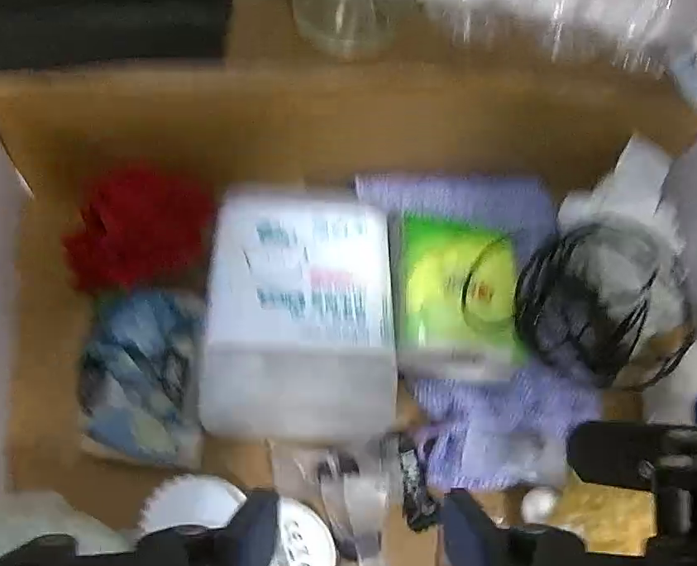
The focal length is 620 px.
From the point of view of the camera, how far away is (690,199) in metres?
0.277

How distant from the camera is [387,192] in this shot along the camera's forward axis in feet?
0.888

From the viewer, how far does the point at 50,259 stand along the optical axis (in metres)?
0.236

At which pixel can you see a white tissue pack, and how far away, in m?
(299,311), 0.201 m

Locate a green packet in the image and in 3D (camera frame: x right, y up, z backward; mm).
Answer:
(452, 294), at (39, -4, -229)

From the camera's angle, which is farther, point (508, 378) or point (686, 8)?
point (686, 8)

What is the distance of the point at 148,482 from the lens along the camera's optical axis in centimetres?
20.4

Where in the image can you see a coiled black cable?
(597, 302)

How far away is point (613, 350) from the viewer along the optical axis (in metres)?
0.227

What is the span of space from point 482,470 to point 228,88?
166 millimetres

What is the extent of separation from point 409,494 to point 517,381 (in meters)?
0.059

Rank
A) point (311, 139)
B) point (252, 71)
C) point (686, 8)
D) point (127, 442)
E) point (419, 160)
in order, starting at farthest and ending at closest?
point (686, 8)
point (419, 160)
point (311, 139)
point (252, 71)
point (127, 442)

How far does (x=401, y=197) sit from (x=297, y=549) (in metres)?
0.154

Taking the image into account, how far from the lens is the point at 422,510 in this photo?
0.213 metres

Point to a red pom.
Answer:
[138,232]

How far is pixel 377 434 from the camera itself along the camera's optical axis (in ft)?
0.692

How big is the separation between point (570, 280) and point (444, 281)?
54mm

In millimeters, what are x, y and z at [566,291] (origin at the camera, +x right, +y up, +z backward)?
(87, -2, -237)

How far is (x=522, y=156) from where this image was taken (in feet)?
0.877

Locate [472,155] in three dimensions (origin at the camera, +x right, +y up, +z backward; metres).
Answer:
(0.054, 0.057, -0.265)

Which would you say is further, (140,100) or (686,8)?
(686,8)
